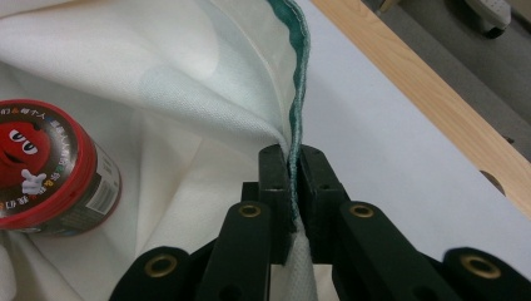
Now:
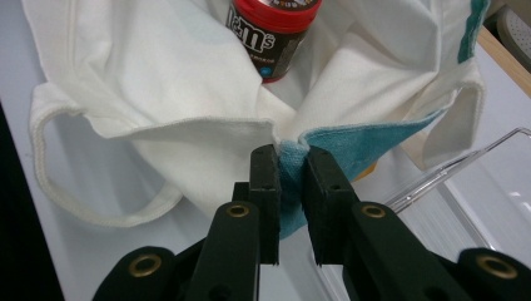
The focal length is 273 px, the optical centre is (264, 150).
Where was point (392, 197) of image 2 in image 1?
out of view
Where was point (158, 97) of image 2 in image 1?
out of view
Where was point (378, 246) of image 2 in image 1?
on the gripper
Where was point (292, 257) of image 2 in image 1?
out of view
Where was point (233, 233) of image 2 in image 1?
on the gripper
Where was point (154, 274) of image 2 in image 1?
on the gripper
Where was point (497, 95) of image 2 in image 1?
[407, 146]
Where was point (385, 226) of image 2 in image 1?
on the gripper
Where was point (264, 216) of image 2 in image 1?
on the gripper
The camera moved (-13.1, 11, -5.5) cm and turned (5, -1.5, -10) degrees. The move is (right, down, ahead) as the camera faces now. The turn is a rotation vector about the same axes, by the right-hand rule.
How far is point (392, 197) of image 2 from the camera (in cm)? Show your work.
Same point in image 1: out of view, so can't triangulate
Depth by eye ~ 22.3 cm
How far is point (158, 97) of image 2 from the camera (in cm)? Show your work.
Same point in image 1: out of view, so can't triangulate
Depth by eye ~ 17.8 cm
